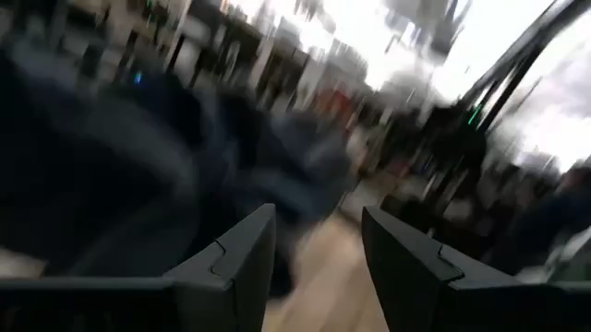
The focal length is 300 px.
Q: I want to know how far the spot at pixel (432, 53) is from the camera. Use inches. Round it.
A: 139
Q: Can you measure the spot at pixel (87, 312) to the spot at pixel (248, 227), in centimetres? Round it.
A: 5
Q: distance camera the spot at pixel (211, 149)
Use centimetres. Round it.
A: 18
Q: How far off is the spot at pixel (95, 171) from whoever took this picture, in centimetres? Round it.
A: 15
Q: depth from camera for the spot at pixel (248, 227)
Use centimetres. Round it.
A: 8
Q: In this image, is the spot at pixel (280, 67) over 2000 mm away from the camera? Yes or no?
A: yes
